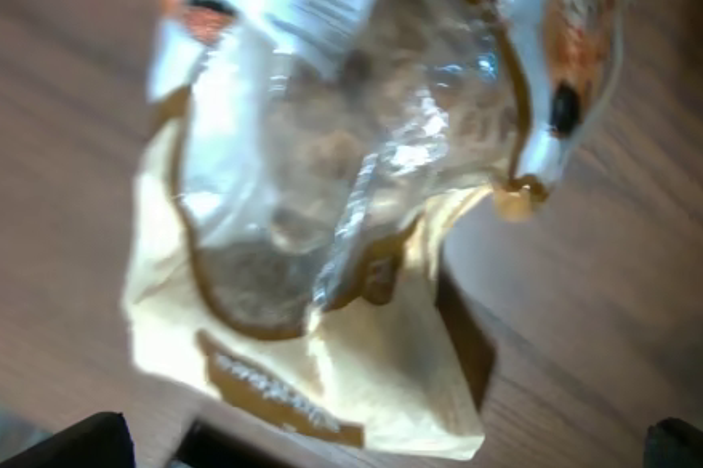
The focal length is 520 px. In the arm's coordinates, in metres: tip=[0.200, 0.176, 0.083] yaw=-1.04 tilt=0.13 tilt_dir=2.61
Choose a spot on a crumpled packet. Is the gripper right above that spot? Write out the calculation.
Crumpled packet: at (338, 260)
Going straight down, the gripper lands at: (416, 244)
Gap right in the image ≈ -0.019 m
Gap up in the image ≈ 0.004 m
Image right, in the arm's axes = (cos(yaw), sin(yaw)) = (cos(-1.04), sin(-1.04)) = (0.506, -0.862)
Image up, in the arm's axes = (-sin(yaw), cos(yaw)) = (0.862, 0.506)
Move = gap right × image right + gap up × image up = -0.019 × (0.506, -0.862) + 0.004 × (0.862, 0.506) = (-0.006, 0.018) m
Goal = tip + move = (0.200, 0.176) + (-0.006, 0.018) = (0.194, 0.194) m
Length of the move = √((-0.006)² + 0.018²) = 0.019 m
Lined up (within 0.02 m)? 0.019 < 0.02, so yes
